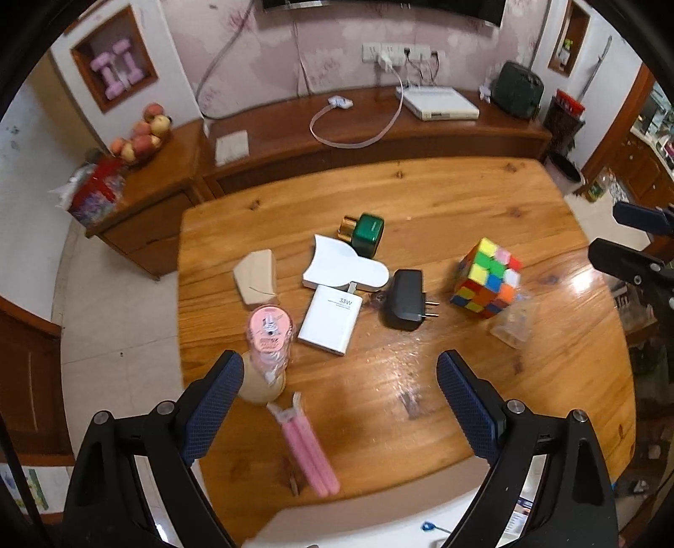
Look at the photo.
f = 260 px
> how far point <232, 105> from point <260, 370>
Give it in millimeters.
roughly 1138 mm
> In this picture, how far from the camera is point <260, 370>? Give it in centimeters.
Approximately 20.8 cm.
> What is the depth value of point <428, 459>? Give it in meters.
Maybe 0.199 m.
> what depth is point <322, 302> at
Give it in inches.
9.4 in, roughly.
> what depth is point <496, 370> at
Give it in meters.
0.231 m from the camera.
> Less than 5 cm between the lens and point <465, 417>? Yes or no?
No
